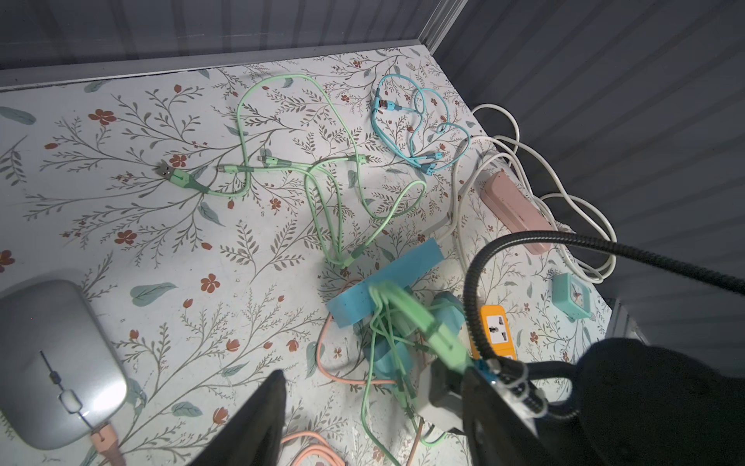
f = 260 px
Q: displacement to the mouse @ (63,384), fingertip origin, gripper axes
1) 8in left, 3in up and 2in forward 2) 8in right, 3in down and 2in forward 3) 8in right, 3in up and 2in forward 4) 8in left, 3in down and 2in forward
A: 4)
